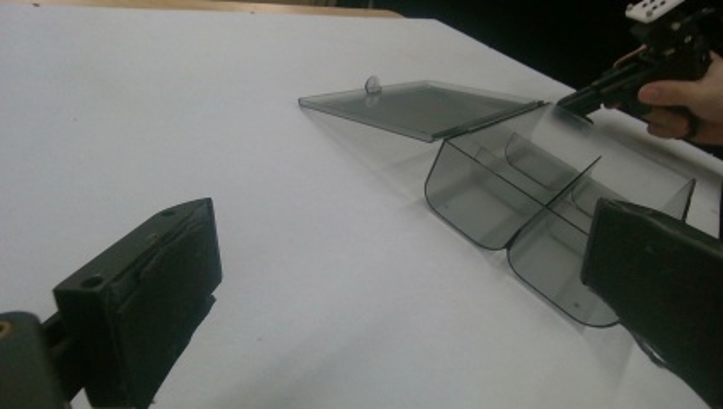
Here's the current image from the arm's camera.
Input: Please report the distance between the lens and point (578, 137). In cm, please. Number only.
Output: 31.2
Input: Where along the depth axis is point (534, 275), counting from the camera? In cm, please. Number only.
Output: 20.6
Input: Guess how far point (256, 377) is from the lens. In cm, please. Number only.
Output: 12.6
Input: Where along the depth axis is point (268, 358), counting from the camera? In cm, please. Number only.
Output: 13.2
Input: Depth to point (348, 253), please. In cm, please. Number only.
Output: 18.3
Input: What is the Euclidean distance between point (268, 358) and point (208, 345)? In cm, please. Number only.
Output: 2.1
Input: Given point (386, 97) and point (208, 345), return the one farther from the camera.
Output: point (386, 97)
